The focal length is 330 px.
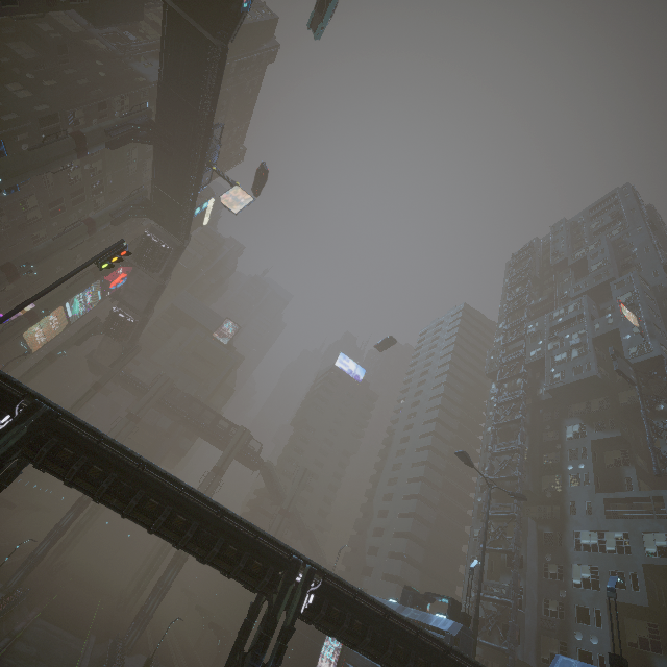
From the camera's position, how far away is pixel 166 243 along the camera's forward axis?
4591cm

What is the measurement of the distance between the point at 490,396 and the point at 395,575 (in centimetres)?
3076

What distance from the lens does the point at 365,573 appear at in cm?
5378

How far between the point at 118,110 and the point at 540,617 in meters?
67.0

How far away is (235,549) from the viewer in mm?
14805

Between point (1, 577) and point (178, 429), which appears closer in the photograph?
point (1, 577)

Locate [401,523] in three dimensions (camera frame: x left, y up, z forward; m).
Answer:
(-10.99, -30.62, 53.69)

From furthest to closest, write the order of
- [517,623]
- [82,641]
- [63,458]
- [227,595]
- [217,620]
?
1. [227,595]
2. [217,620]
3. [82,641]
4. [517,623]
5. [63,458]

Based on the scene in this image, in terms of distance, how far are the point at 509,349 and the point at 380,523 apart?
37.9 m

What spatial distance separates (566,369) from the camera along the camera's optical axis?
41844mm

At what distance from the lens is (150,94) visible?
39750 millimetres

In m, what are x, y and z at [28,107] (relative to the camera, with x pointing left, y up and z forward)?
(27.35, 20.24, 29.92)

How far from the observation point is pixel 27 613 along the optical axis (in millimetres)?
35781

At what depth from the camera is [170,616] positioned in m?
67.6

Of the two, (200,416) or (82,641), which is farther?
(200,416)

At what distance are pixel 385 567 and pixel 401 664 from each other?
39.7 meters

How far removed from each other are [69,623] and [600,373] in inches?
2719

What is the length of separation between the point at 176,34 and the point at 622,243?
63.6 meters

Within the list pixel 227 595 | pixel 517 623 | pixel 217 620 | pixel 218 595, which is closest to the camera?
pixel 517 623

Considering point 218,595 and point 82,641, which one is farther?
point 218,595

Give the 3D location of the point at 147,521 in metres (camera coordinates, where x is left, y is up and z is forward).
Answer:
(7.83, -7.91, 14.03)

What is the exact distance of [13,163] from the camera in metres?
24.9

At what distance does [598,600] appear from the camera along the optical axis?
28000mm
